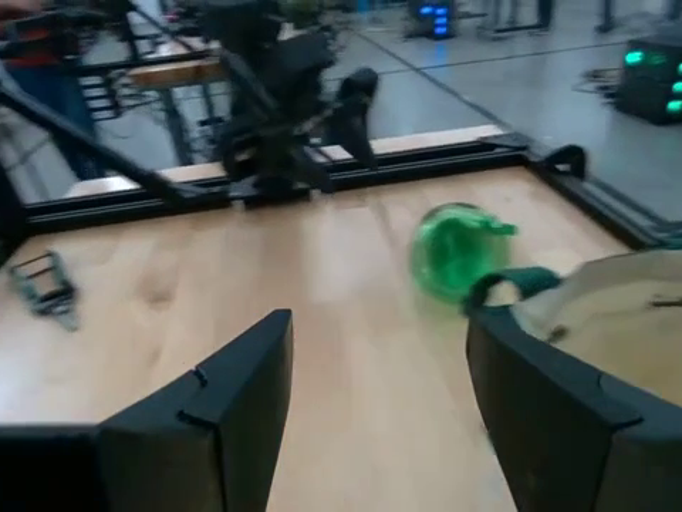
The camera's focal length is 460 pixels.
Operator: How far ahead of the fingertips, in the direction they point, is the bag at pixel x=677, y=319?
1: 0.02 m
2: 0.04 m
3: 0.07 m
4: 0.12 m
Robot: 4
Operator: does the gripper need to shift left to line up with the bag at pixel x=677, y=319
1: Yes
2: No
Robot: 2
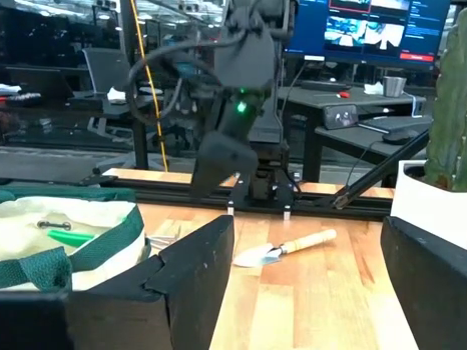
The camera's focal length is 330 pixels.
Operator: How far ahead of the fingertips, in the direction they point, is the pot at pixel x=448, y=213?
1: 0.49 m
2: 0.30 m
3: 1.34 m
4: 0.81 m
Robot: 2
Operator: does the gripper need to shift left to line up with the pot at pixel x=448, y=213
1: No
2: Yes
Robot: 1
